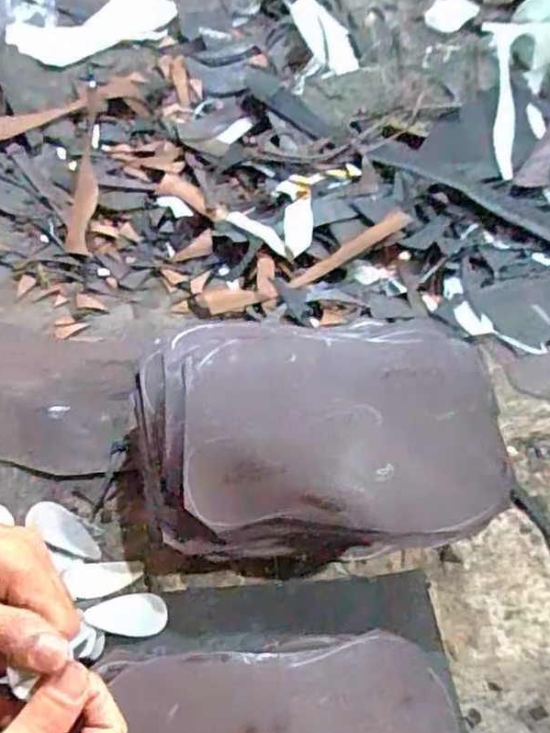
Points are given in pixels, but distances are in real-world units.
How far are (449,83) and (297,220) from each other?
300 millimetres

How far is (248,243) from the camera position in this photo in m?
0.79

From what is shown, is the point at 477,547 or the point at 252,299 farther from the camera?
the point at 252,299

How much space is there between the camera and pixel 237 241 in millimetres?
797

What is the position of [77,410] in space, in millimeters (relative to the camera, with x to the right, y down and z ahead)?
(-192, 43, 601)

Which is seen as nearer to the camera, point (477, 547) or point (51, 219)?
point (477, 547)

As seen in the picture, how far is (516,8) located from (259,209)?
55.4cm

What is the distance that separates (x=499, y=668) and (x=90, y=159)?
2.343 ft

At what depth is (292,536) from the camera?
1.737ft

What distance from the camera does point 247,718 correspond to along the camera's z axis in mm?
467

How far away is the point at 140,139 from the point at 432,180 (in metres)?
0.36

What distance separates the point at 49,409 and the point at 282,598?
0.27 m

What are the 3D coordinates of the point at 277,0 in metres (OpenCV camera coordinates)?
(-0.008, -0.527, 0.990)

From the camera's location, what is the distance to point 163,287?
2.479ft

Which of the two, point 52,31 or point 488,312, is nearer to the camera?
point 488,312

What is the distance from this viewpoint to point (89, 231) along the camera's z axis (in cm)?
76.8

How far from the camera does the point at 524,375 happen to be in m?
0.73

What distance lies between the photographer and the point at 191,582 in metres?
0.56

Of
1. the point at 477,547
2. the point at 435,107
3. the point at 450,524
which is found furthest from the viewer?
the point at 435,107

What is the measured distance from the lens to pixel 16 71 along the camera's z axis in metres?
0.88

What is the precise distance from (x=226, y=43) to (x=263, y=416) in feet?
2.13

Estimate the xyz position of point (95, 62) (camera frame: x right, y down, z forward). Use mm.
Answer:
(-258, -424, 902)

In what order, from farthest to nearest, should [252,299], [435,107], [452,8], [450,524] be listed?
[452,8], [435,107], [252,299], [450,524]
